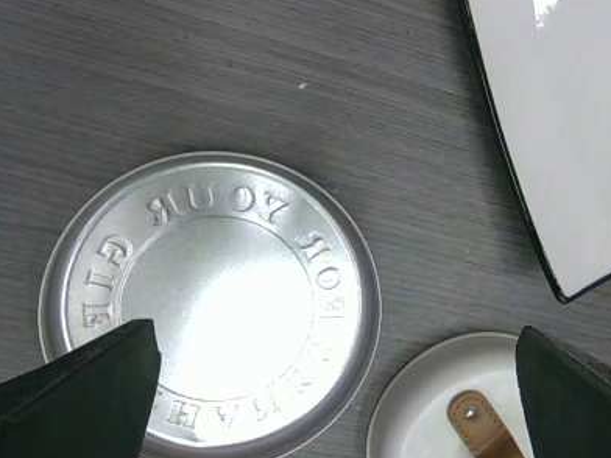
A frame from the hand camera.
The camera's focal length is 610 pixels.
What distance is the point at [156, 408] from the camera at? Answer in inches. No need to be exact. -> 10 in
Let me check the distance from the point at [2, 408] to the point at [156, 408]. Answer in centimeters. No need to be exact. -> 18 cm
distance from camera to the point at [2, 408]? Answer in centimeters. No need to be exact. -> 9 cm
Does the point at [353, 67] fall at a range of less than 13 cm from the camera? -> No
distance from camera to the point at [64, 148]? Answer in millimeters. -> 245 mm
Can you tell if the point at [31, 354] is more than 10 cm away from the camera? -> Yes
